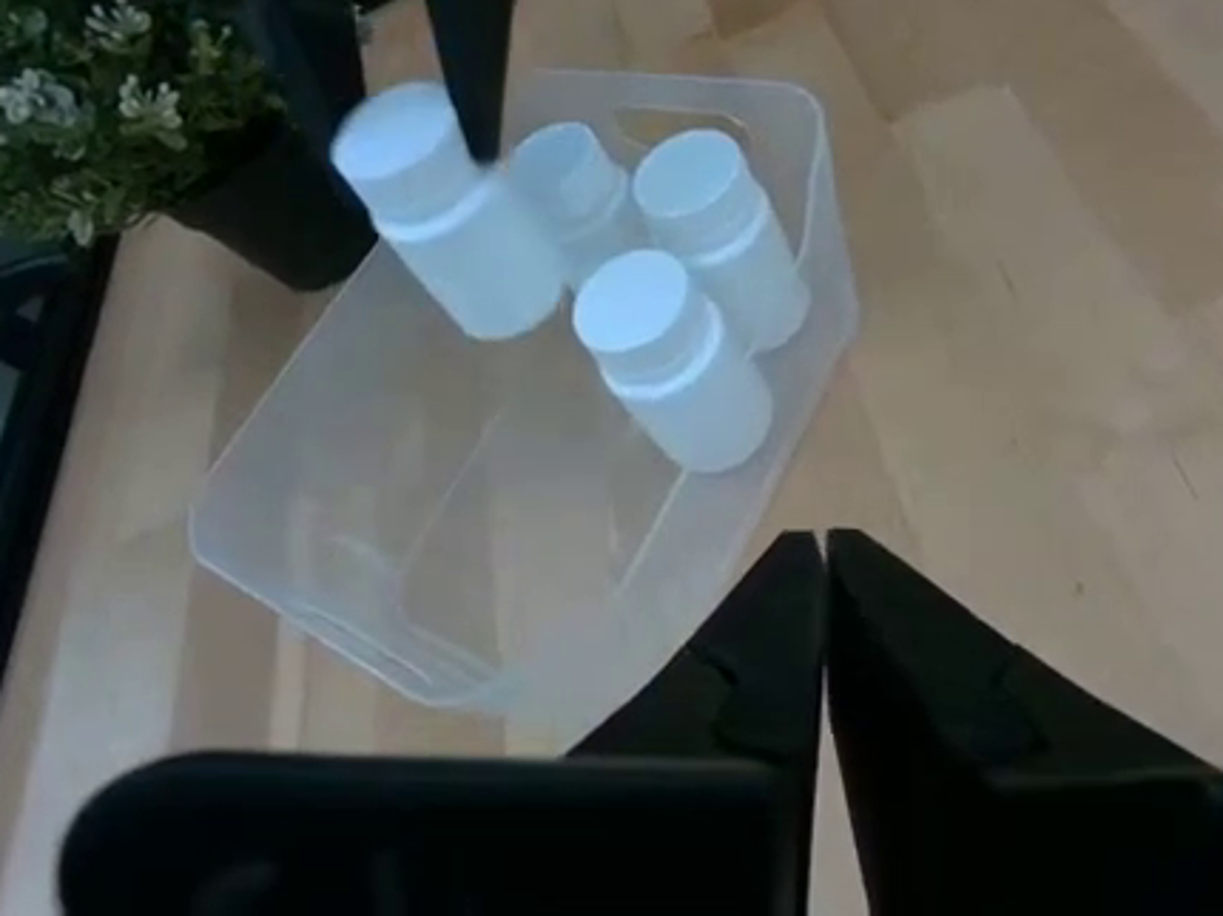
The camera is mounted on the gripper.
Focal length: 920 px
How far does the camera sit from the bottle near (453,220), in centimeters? about 24 centimeters
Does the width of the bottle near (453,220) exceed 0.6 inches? yes
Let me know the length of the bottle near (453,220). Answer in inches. about 3 inches
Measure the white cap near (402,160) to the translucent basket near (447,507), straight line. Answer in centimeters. about 15 centimeters
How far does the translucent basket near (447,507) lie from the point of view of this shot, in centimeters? about 34 centimeters
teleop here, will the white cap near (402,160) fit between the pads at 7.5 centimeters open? yes
